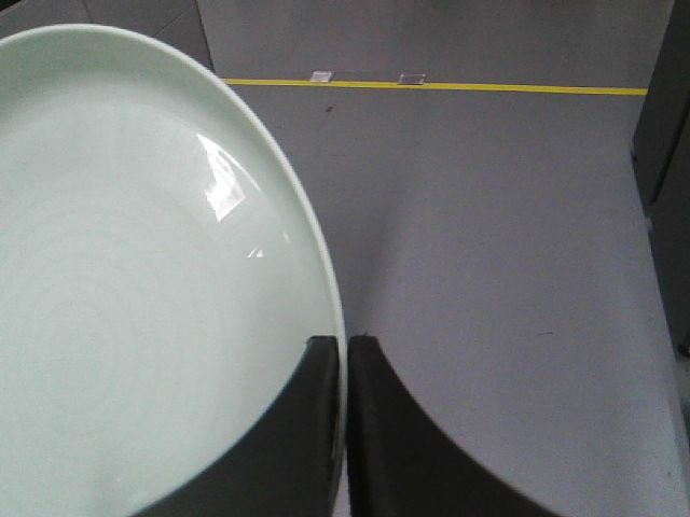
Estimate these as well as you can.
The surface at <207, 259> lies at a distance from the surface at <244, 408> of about 4cm.
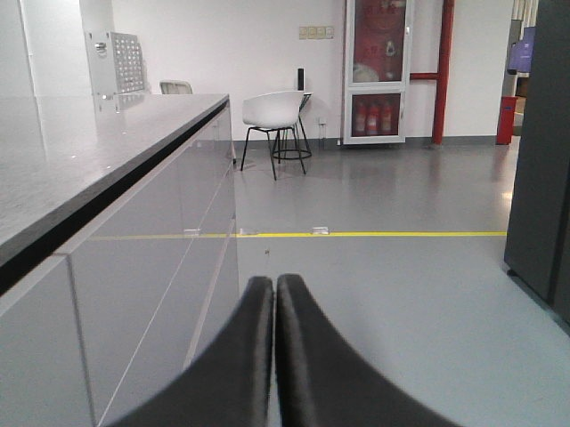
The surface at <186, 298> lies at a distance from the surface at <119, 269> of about 33cm.
